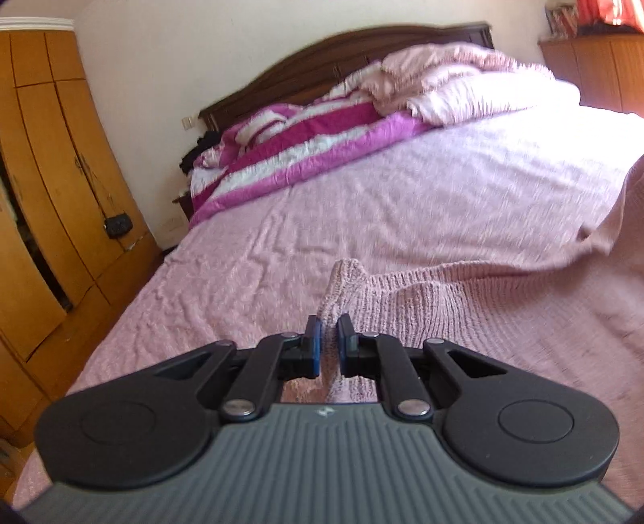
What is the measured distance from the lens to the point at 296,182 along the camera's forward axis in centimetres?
109.4

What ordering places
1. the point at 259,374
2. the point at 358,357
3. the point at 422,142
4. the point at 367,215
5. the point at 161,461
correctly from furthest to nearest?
the point at 422,142
the point at 367,215
the point at 358,357
the point at 259,374
the point at 161,461

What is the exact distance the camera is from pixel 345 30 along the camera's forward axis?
1.63 meters

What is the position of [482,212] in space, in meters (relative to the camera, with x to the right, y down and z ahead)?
(0.228, -0.051, 0.395)

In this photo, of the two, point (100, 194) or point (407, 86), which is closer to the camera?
point (407, 86)

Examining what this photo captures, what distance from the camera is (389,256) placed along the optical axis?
39.7 cm

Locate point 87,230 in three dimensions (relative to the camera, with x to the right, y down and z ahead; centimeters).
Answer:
(-172.9, -12.2, 166.5)

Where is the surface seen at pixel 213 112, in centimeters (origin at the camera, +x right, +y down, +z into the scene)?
(-80.9, -96.7, 189.3)

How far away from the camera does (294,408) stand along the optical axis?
0.06 metres

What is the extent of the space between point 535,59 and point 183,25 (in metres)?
2.72

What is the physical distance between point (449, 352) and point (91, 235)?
2383mm

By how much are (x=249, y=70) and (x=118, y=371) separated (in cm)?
201.6

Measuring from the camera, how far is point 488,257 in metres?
0.30

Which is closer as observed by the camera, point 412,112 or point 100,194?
point 412,112

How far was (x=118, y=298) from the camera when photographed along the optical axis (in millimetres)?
1815

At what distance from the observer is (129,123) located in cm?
194.7

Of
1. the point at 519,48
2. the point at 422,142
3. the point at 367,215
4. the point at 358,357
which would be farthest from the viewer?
the point at 519,48

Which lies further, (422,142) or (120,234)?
(120,234)

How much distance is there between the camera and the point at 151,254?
232.6 centimetres

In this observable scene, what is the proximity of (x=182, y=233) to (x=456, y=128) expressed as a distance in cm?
225.8

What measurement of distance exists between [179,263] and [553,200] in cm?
88.2

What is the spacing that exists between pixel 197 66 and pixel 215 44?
8.43 inches

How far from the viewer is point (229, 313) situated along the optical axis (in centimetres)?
42.8
